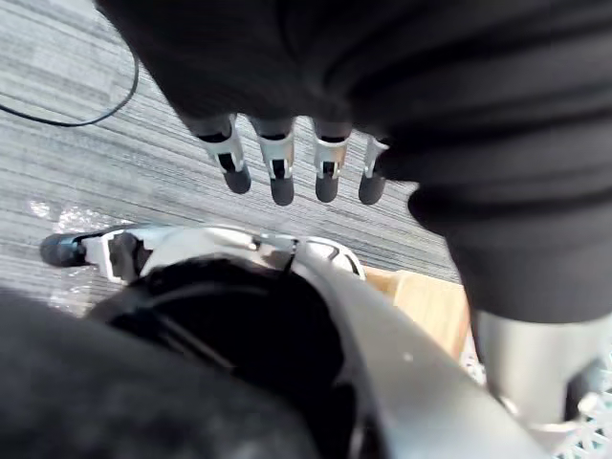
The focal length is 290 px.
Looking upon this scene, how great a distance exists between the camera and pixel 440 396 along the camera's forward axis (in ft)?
0.203

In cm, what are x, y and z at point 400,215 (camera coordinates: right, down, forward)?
(23.6, -6.3, 79.4)

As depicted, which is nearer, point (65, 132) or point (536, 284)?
point (536, 284)

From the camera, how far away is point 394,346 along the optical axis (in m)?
0.079

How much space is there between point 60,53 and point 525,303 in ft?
2.362

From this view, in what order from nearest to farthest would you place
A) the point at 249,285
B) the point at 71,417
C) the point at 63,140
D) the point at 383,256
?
the point at 71,417 → the point at 249,285 → the point at 63,140 → the point at 383,256

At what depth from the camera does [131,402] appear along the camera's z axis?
0.053 m

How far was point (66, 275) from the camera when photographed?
1.734ft

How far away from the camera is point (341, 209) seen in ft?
2.382

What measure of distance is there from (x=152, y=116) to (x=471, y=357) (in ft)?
2.123

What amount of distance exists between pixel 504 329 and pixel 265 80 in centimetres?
8.8

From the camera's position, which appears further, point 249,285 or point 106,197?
point 106,197

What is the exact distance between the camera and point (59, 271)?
52.5cm

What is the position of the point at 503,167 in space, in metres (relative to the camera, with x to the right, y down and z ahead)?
(0.033, -0.012, 0.051)

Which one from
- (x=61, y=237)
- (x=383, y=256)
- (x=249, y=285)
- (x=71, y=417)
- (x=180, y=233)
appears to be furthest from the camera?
(x=383, y=256)

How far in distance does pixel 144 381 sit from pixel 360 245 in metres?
0.720

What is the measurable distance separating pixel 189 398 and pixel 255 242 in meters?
0.111

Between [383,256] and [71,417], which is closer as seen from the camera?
[71,417]

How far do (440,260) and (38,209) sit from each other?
94.1 centimetres

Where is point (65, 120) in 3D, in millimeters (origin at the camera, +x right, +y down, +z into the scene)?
(-431, -206, 501)

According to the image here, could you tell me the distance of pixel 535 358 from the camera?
0.073m

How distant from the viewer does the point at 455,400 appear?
6.4 cm

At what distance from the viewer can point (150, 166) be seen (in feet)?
1.830
